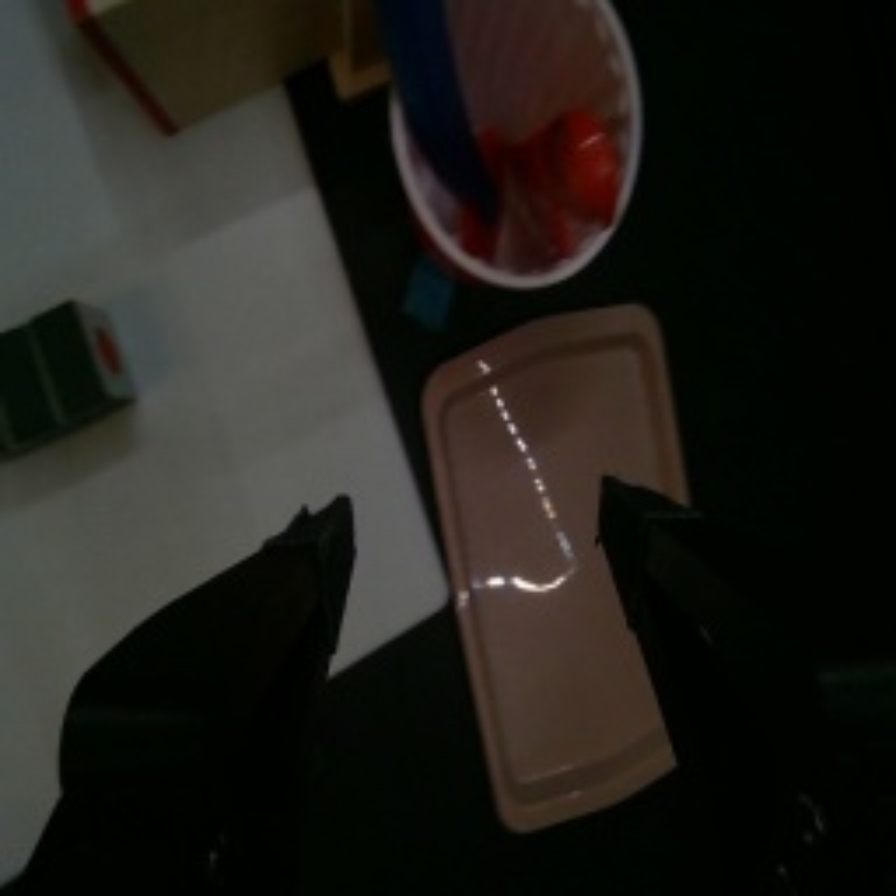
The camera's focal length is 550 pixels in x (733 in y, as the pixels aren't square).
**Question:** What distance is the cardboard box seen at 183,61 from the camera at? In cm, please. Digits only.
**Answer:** 24.8

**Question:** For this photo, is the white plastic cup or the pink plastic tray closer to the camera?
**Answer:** white plastic cup

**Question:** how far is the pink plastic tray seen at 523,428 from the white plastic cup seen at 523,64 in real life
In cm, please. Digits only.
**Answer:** 14.7

